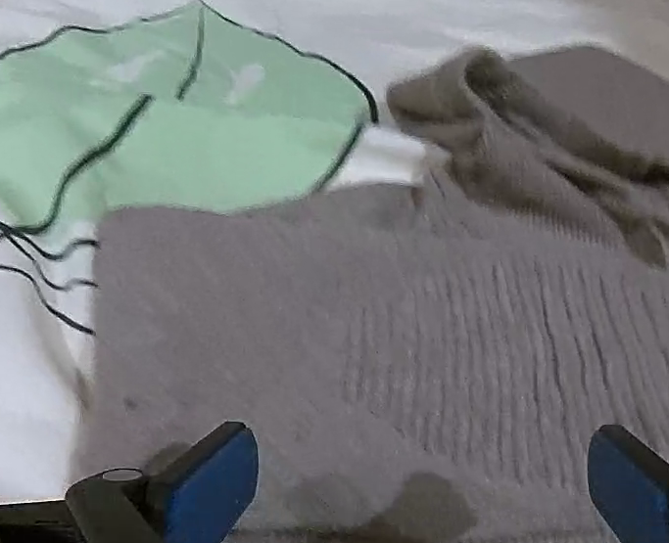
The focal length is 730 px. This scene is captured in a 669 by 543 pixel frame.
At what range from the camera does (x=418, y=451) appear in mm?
198

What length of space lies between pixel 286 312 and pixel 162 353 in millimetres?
44

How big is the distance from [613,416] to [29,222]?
224mm

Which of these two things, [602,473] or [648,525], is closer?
[648,525]

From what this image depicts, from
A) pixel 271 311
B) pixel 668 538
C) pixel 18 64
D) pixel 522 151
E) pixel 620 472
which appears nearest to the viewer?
pixel 668 538

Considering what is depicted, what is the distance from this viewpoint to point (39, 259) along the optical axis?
10.04 inches

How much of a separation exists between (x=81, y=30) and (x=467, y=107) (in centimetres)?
25.6

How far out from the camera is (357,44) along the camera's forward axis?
0.44m

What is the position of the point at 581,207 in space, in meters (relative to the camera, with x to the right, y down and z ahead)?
(0.102, -0.027, 0.291)

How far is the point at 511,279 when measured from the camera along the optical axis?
26.1 cm

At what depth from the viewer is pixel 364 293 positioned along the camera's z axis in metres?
0.25

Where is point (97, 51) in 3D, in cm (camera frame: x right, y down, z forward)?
(-14.1, -12.7, 39.7)

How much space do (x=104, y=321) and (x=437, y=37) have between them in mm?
323

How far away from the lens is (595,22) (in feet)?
1.67

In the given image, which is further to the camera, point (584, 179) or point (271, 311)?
point (584, 179)

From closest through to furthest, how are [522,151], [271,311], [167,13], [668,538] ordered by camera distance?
[668,538], [271,311], [522,151], [167,13]

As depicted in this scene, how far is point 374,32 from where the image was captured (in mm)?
451

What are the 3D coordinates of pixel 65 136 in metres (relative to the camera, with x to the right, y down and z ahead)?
(-0.121, -0.060, 0.307)

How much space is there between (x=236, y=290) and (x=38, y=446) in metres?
0.08

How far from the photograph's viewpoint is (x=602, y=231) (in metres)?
0.29

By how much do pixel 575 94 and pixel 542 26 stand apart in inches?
4.77

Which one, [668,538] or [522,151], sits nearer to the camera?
[668,538]

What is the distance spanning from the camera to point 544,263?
0.27 m
